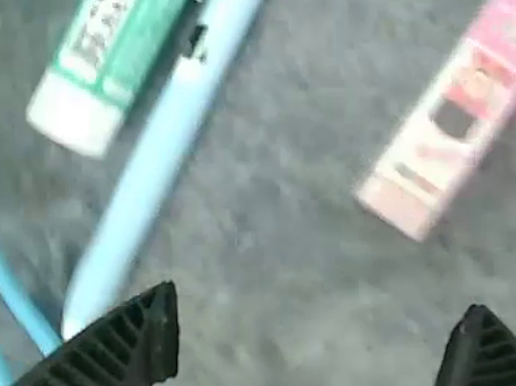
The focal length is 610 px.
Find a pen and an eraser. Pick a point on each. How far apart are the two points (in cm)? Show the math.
Pen: at (190, 86), depth ≈ 14.6 cm
Eraser: at (465, 106), depth ≈ 14.0 cm
Offset in the image plane ≈ 6.4 cm
Depth offset = 14.6 - 14.0 = 0.6 cm
Straight-line distance = √(offset in the image plane² + depth offset²) = √(6.4² + 0.6²) = 6.4 cm
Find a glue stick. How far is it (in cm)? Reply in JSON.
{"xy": [138, 12], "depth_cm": 14.0}
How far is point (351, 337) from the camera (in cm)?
15.6
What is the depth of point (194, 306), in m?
0.157
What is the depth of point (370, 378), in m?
0.157
